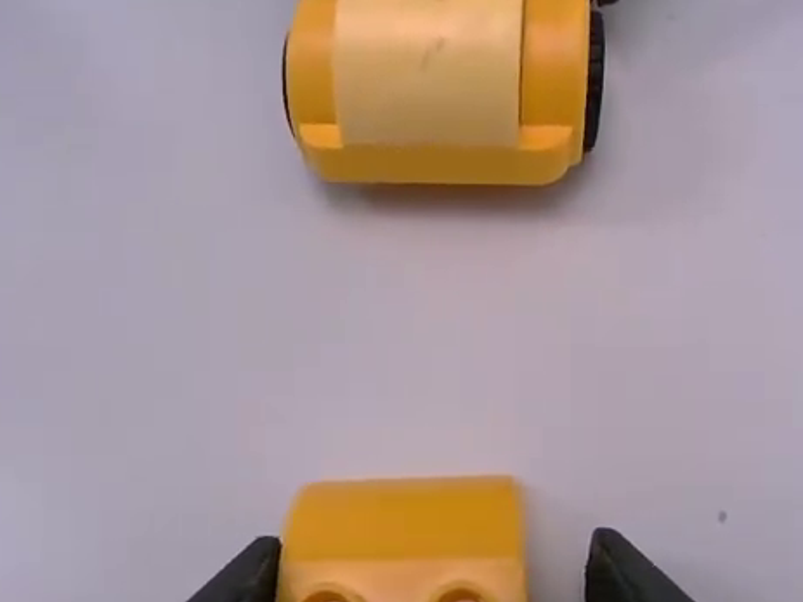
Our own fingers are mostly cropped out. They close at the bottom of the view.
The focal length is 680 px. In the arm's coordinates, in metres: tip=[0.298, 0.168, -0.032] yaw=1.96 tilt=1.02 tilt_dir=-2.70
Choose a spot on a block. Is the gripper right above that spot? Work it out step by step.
Block: at (401, 521)
Where the gripper would land: (438, 572)
Gap right in the image ≈ -0.003 m
Gap up in the image ≈ 0.005 m
Image right, in the arm's axes = (cos(yaw), sin(yaw)) = (cos(1.96), sin(1.96)) = (-0.379, 0.925)
Image up, in the arm's axes = (-sin(yaw), cos(yaw)) = (-0.925, -0.379)
Move = gap right × image right + gap up × image up = -0.003 × (-0.379, 0.925) + 0.005 × (-0.925, -0.379) = (-0.003, -0.005) m
Target = tip + move = (0.298, 0.168) + (-0.003, -0.005) = (0.295, 0.163) m
Distance to move = √((-0.003)² + (-0.005)²) = 0.006 m
Lined up (within 0.02 m)? 0.006 < 0.02, so yes
